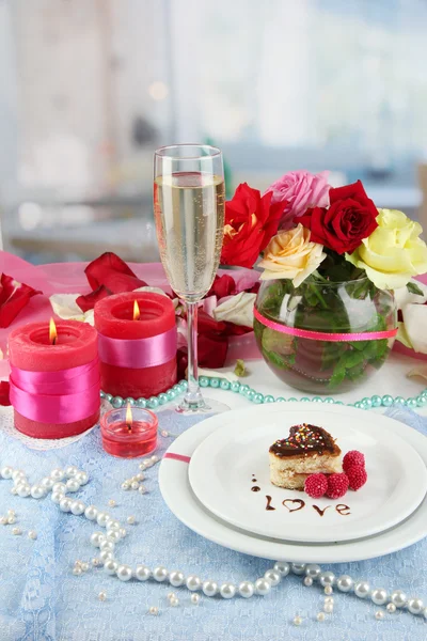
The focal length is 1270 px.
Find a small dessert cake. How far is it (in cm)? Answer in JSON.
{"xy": [303, 456], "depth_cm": 88.2}
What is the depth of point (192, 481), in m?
0.88
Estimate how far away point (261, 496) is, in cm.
88.7
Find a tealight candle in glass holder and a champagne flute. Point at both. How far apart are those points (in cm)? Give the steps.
Tealight candle in glass holder: pixel (129, 432), depth ≈ 98.8 cm
Champagne flute: pixel (190, 238), depth ≈ 97.2 cm
Difference in the image plane ≈ 15.7 cm
Depth difference = 98.8 - 97.2 = 1.6 cm
Distance = √(difference in the image plane² + depth difference²) = √(15.7² + 1.6²) = 15.8 cm
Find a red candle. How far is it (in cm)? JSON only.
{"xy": [54, 378], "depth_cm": 98.7}
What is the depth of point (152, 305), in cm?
109.4
